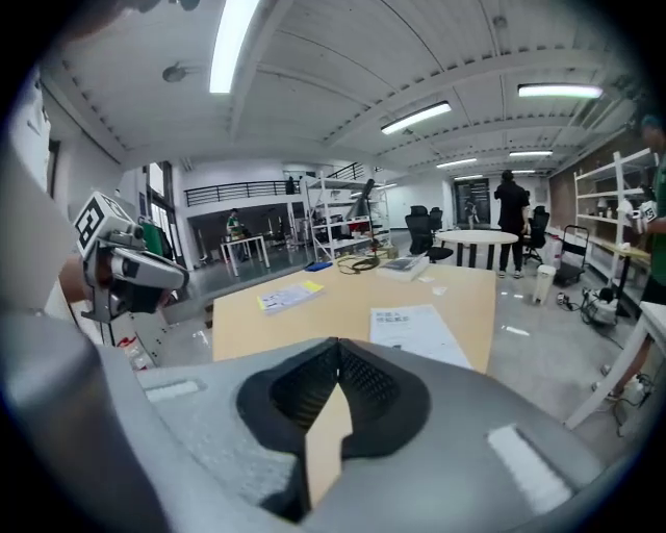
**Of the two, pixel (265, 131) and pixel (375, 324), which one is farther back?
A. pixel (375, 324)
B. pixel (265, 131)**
B

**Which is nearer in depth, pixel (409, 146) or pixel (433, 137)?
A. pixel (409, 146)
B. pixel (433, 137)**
B

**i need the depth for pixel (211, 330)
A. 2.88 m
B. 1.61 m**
B

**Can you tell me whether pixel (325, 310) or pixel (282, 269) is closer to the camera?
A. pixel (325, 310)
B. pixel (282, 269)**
A

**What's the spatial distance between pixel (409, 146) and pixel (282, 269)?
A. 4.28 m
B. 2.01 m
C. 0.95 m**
A

